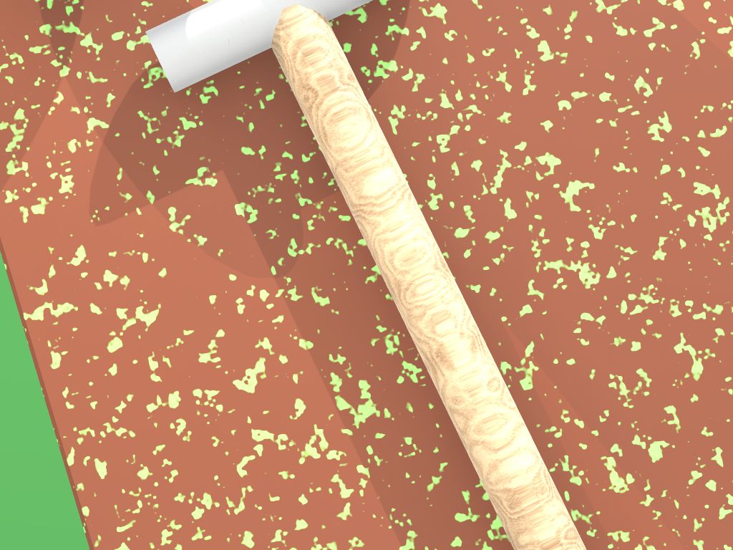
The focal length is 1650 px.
Would you say pixel (314, 54) sits under 90 centimeters away from the camera?
yes
How far do you reckon pixel (301, 22) is from pixel (220, 178)?
7.1 centimeters
How far from the camera would you say pixel (301, 22) is?
64.5 centimeters
From this vantage point, how far off is pixel (180, 319)?
65.6 centimeters
